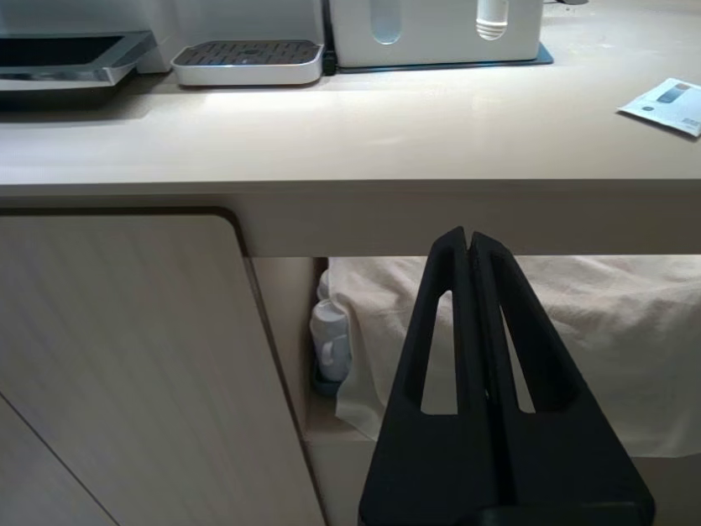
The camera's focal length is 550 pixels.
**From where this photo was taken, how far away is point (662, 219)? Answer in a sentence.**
From where the picture was taken, point (662, 219) is about 524 millimetres away.

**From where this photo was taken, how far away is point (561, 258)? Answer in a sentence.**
From where the picture was taken, point (561, 258) is about 841 millimetres away.

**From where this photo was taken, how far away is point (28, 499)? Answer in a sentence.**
From where the picture was taken, point (28, 499) is about 1073 millimetres away.

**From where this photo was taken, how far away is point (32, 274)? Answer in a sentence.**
From where the picture was taken, point (32, 274) is about 659 millimetres away.

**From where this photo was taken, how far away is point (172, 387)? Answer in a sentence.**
From where the picture was taken, point (172, 387) is about 788 millimetres away.

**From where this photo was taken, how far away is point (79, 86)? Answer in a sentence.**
From where the picture was taken, point (79, 86) is about 663 millimetres away.

